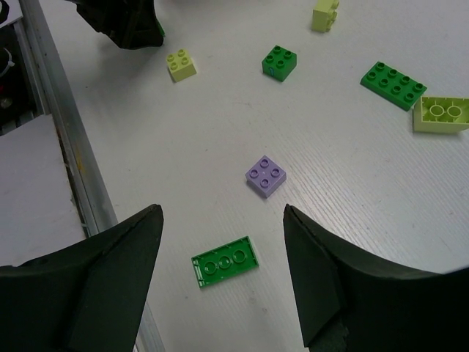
**Question:** If the photo were rotated 180 degrees, which side of the long green lego seen at (x=396, y=87) would the dark green lego seen at (x=279, y=62) be on, right or left?
**Answer:** right

**Question:** Would moving the long green lego seen at (x=396, y=87) a bit to the right, as the camera sees it, bring it sideways closer to the yellow-green lego seen at (x=181, y=67)?
**Answer:** no

**Question:** Suppose the image is rotated 180 degrees. Which of the dark green lego seen at (x=279, y=62) or the lavender brick seen at (x=266, y=175) would end up nearer the top edge?
**Answer:** the lavender brick

**Question:** Suppose the image were accidentally flipped horizontally. Would the dark green lego seen at (x=279, y=62) then show up to the left or right of the yellow-green lego seen at (x=181, y=67)?
**Answer:** left

